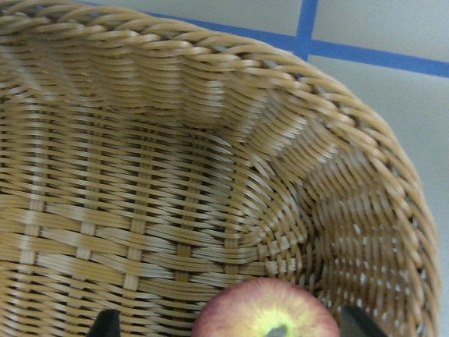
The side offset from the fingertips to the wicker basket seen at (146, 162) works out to 46 mm to the left.
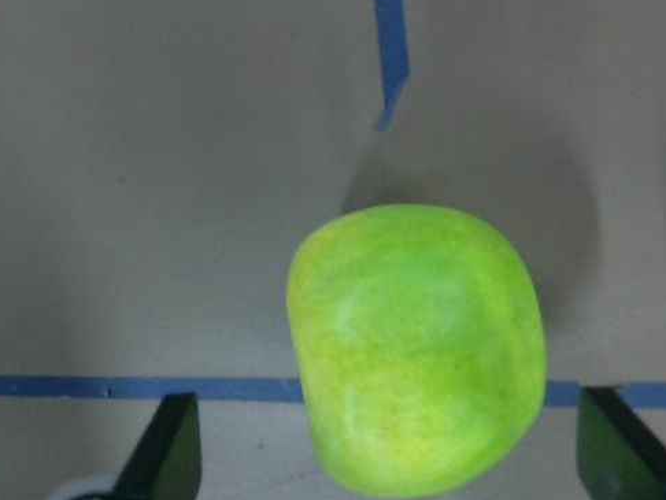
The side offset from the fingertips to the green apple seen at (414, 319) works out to 11 mm to the right.
